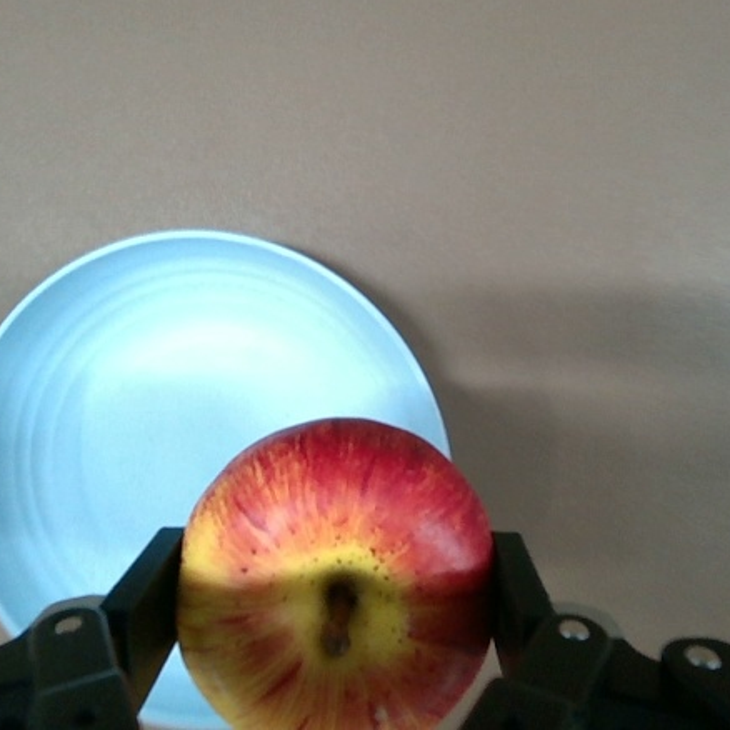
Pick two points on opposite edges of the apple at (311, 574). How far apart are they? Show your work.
Real size ≈ 6.3 cm
Opposite edges: (180, 574), (489, 574)
Size in the image = 489 − 180 = 309 px
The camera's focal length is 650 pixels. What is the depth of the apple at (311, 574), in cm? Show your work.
Distance from the camera = focal length × real size ÷ size in the image = 650 × 6.3 ÷ 309 = 13.3 cm
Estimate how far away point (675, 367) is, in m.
0.261
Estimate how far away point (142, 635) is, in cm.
12.8
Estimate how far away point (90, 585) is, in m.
0.269
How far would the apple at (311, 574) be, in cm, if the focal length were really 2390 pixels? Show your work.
Distance from the camera = focal length × real size ÷ size in the image = 2390 × 6.3 ÷ 309 = 48.7 cm
